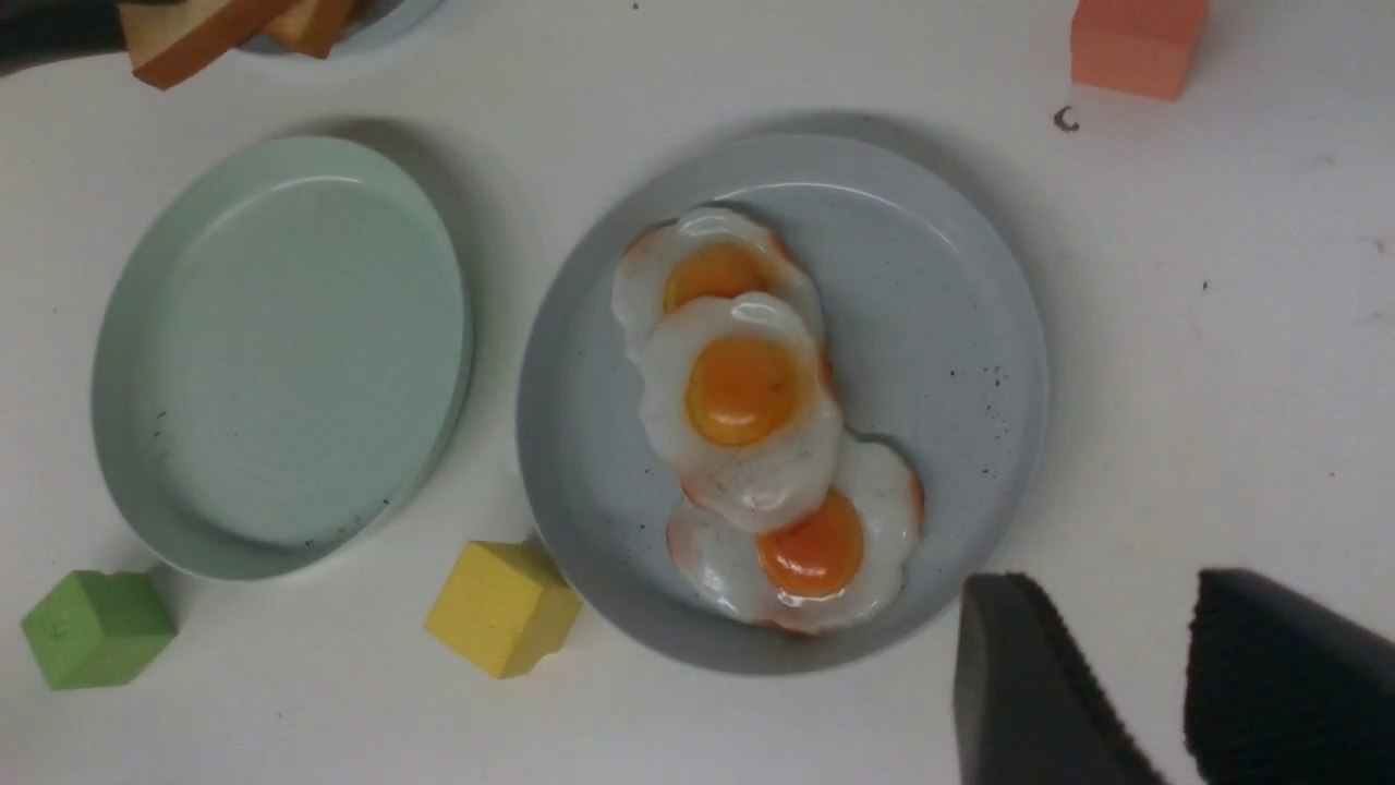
> Farther one, the green block near (97,629) or the grey plate?
(A) the green block
(B) the grey plate
A
